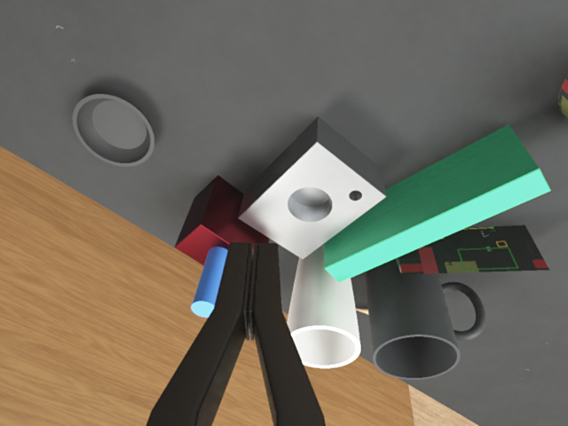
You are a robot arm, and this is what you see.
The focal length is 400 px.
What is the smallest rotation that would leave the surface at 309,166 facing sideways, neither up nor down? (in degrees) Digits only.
90
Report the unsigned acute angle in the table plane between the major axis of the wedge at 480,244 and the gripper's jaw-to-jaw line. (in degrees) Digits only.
10
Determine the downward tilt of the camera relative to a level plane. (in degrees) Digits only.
49
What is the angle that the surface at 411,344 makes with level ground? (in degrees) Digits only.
90
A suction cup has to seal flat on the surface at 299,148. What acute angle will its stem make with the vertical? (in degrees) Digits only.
90
